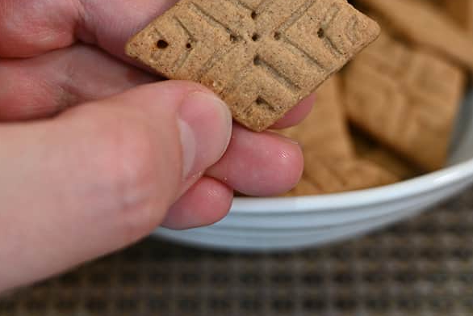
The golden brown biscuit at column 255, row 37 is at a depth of 8.1 in.
